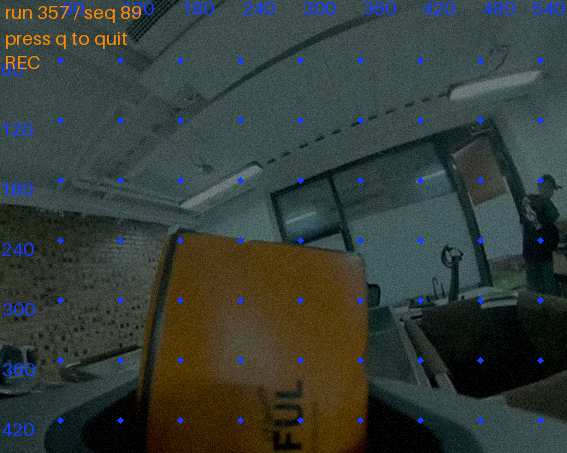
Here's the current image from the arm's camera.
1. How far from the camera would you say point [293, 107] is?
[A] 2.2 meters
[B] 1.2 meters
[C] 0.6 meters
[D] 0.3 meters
[A] 2.2 meters
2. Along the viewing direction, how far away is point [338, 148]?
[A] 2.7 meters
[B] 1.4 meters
[A] 2.7 meters
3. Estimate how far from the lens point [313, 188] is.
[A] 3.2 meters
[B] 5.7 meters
[A] 3.2 meters
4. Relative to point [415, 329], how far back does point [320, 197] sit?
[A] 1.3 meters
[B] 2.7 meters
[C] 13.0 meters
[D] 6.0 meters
[B] 2.7 meters
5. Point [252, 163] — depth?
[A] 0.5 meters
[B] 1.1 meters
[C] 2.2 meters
[C] 2.2 meters
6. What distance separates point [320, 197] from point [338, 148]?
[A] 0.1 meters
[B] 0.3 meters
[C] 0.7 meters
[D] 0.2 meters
[C] 0.7 meters
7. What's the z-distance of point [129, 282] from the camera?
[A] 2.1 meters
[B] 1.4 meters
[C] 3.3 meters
[A] 2.1 meters
